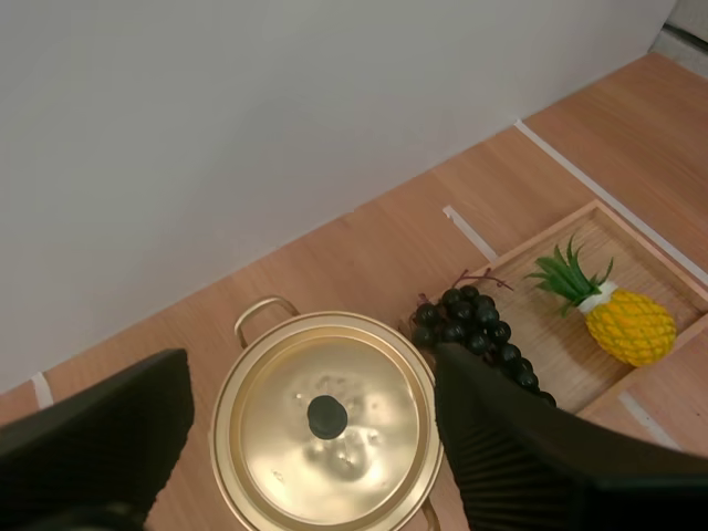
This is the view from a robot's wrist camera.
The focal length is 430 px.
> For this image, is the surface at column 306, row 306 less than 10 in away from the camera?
no
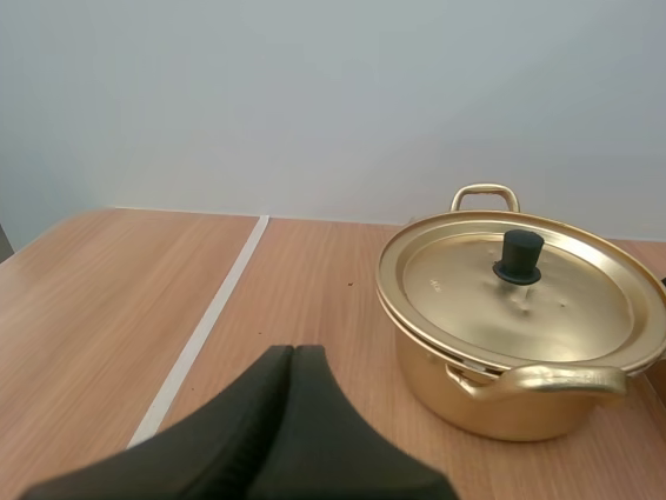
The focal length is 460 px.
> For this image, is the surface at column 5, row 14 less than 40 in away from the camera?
yes
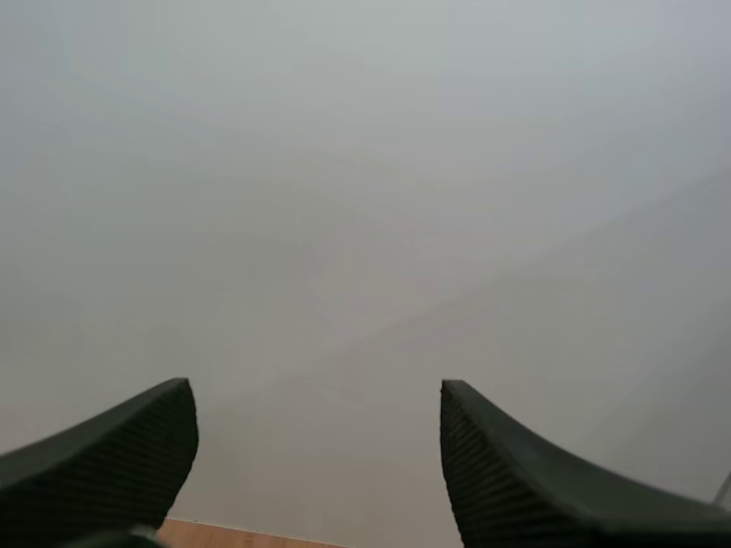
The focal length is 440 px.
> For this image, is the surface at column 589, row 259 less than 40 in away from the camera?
yes
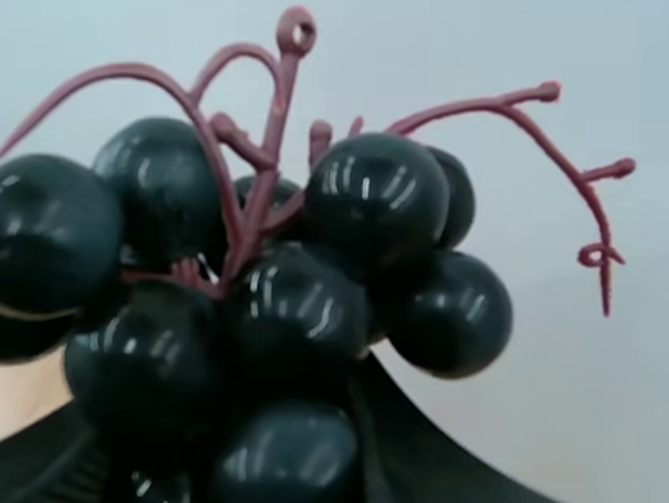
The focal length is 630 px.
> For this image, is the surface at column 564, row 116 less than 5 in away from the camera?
no
